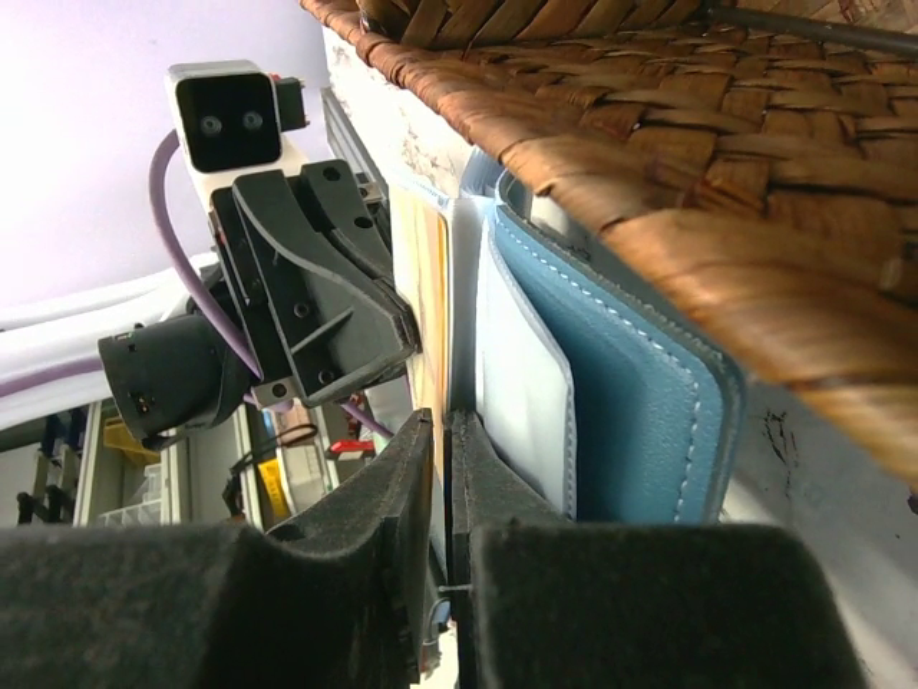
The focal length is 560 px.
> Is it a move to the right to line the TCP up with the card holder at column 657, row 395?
yep
